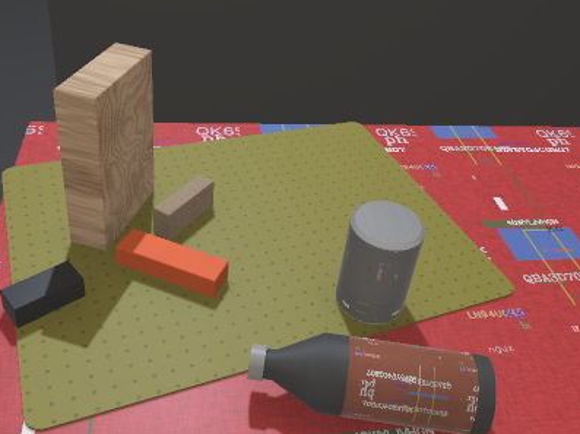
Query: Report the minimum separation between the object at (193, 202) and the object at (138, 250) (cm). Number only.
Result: 2.3
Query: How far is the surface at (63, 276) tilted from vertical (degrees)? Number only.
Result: 89
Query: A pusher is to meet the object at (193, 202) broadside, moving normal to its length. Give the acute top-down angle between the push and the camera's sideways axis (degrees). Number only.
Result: 26
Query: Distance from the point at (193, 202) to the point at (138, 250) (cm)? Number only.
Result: 9.7
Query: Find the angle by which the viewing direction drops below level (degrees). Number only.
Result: 39
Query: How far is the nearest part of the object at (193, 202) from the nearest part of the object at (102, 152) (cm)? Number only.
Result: 3.5
